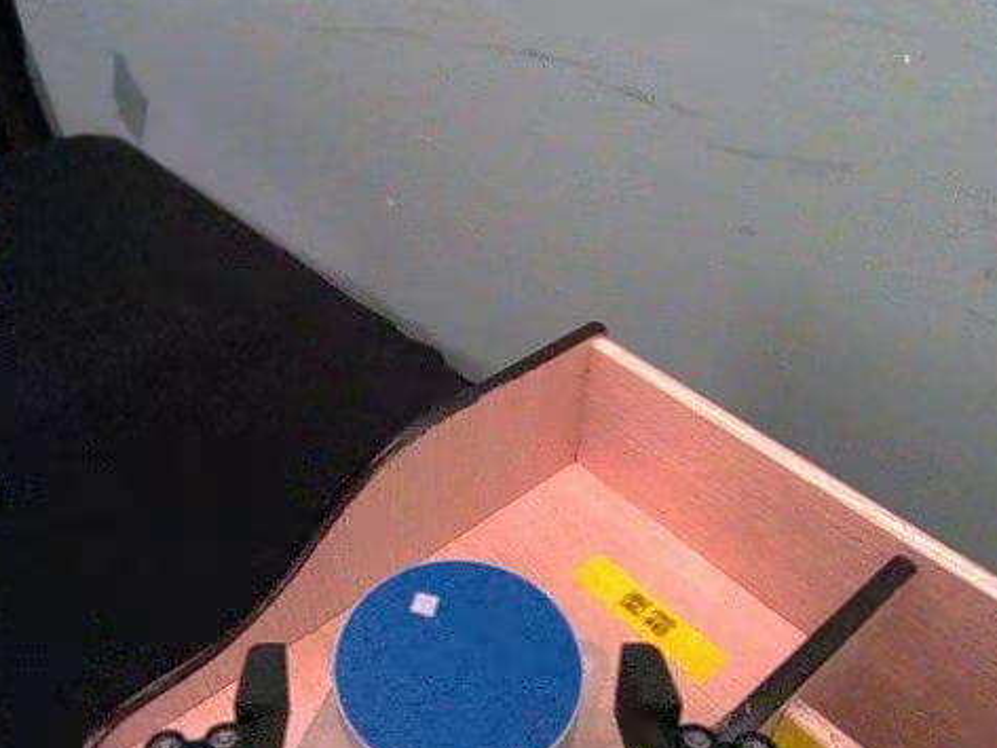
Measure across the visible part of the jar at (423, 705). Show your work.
Real size ≈ 5.0 cm
Opposite edges: (330, 693), (579, 725)
Apparent size = √((579 − 330)² + (725 − 693)²) = 251 px
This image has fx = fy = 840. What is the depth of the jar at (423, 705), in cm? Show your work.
Distance = focal length × real size ÷ apparent size = 840 × 5.0 ÷ 251 = 16.7 cm
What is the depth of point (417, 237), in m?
0.455
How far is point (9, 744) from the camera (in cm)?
31.4
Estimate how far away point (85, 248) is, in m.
0.587
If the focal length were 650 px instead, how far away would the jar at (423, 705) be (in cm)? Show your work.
Distance = focal length × real size ÷ apparent size = 650 × 5.0 ÷ 251 = 12.9 cm
